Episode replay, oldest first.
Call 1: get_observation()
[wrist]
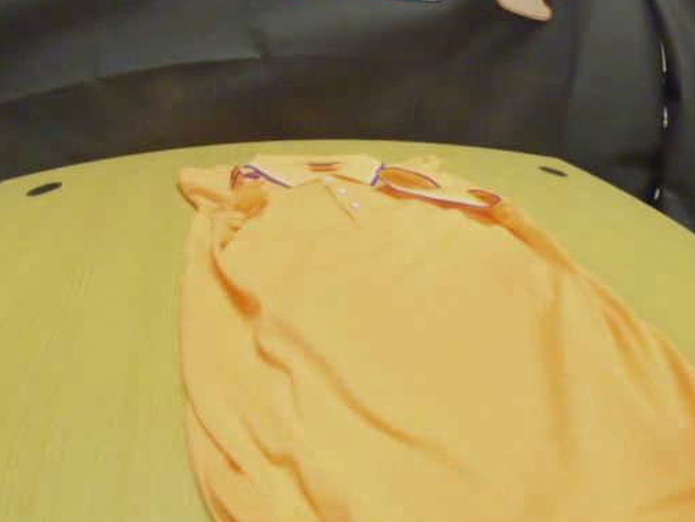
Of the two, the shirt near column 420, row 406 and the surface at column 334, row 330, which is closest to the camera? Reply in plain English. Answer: Pretty sure it's the shirt near column 420, row 406.
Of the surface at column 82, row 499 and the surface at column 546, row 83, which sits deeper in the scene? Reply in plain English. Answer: The surface at column 546, row 83 lies farther out.
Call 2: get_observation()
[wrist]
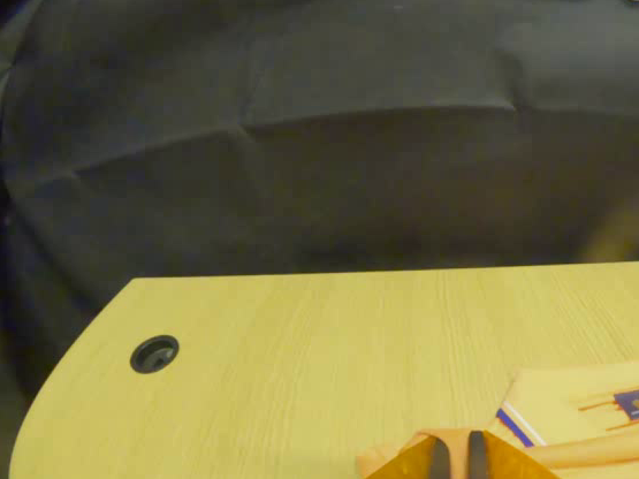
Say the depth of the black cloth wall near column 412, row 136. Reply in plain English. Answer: I'd say 0.364 m.
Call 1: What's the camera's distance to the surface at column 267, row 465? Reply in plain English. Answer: 0.166 m, roughly.
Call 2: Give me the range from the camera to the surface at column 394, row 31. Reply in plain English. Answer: It's 0.326 m away.
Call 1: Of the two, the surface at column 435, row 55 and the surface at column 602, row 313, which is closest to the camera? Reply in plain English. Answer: Pretty sure it's the surface at column 602, row 313.
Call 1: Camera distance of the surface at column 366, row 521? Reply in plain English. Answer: It's roughly 0.141 m from the lens.
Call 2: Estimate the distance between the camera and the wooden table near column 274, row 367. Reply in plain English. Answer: The camera is 0.282 m from the wooden table near column 274, row 367.
